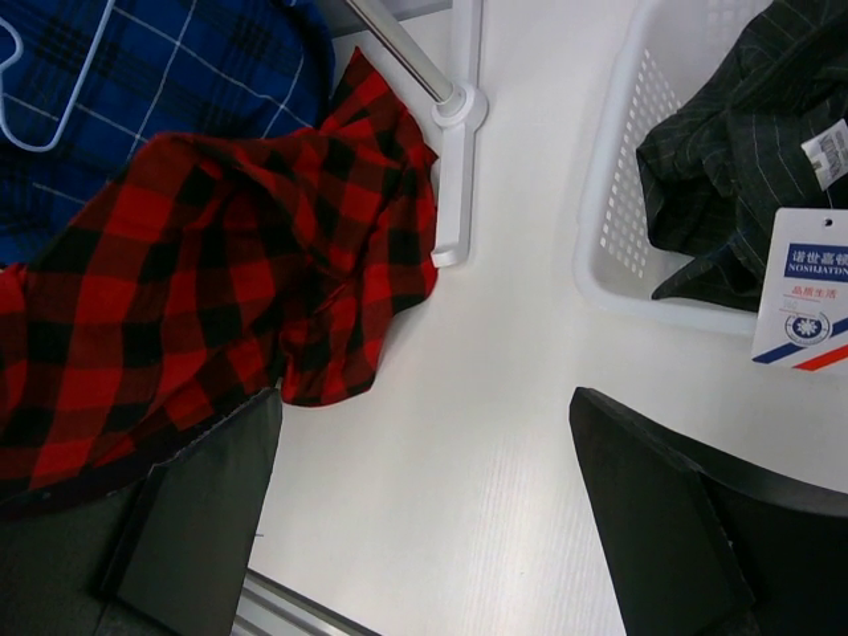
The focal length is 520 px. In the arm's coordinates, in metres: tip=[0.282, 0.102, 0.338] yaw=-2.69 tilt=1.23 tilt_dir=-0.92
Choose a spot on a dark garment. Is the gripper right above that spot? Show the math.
Dark garment: pixel (725, 162)
Where the gripper would land: (624, 453)
Offset right in the picture ≈ 0.101 m
Offset up in the picture ≈ 0.165 m
Picture right, in the arm's axes = (cos(yaw), sin(yaw)) = (cos(-2.69), sin(-2.69)) = (-0.900, -0.436)
Picture up, in the arm's axes = (-sin(yaw), cos(yaw)) = (0.436, -0.900)
Move = offset right × picture right + offset up × picture up = 0.101 × (-0.900, -0.436) + 0.165 × (0.436, -0.900) = (-0.019, -0.193) m
New position = tip + move = (0.282, 0.102) + (-0.019, -0.193) = (0.263, -0.091) m
Distance to move = √((-0.019)² + (-0.193)²) = 0.194 m
Lined up (within 0.02 m)? 0.194 ≥ 0.02, so no
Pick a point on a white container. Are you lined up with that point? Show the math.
White container: pixel (679, 39)
Where the gripper would land: (624, 453)
Offset right in the picture ≈ 0.091 m
Offset up in the picture ≈ 0.309 m
Picture right, in the arm's axes = (cos(yaw), sin(yaw)) = (cos(-2.69), sin(-2.69)) = (-0.900, -0.436)
Picture up, in the arm's axes = (-sin(yaw), cos(yaw)) = (0.436, -0.900)
Move = offset right × picture right + offset up × picture up = 0.091 × (-0.900, -0.436) + 0.309 × (0.436, -0.900) = (0.053, -0.318) m
New position = tip + move = (0.282, 0.102) + (0.053, -0.318) = (0.335, -0.216) m
Distance to move = √(0.053² + (-0.318)²) = 0.322 m
Lined up (within 0.02 m)? 0.322 ≥ 0.02, so no
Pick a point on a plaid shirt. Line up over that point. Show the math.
Plaid shirt: pixel (231, 265)
Where the gripper would land: (624, 453)
Offset right in the picture ≈ -0.324 m
Offset up in the picture ≈ 0.183 m
Picture right, in the arm's axes = (cos(yaw), sin(yaw)) = (cos(-2.69), sin(-2.69)) = (-0.900, -0.436)
Picture up, in the arm's axes = (-sin(yaw), cos(yaw)) = (0.436, -0.900)
Move = offset right × picture right + offset up × picture up = -0.324 × (-0.900, -0.436) + 0.183 × (0.436, -0.900) = (0.371, -0.023) m
New position = tip + move = (0.282, 0.102) + (0.371, -0.023) = (0.653, 0.079) m
Distance to move = √(0.371² + (-0.023)²) = 0.372 m
Lined up to begin with (within 0.02 m)? 0.372 ≥ 0.02, so no
